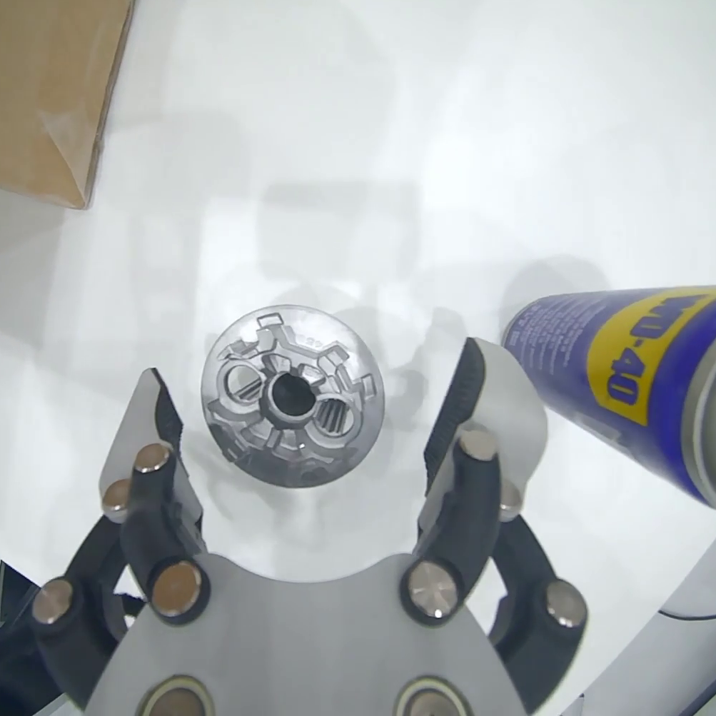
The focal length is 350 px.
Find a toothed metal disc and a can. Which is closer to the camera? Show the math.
Toothed metal disc: pixel (292, 387), depth ≈ 11.1 cm
Can: pixel (679, 377), depth ≈ 6.2 cm
Compare the depths: 6.2 < 11.1
Closer to the camera: can
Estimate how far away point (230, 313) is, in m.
0.17
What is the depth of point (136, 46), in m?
0.15
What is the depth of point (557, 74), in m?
0.12
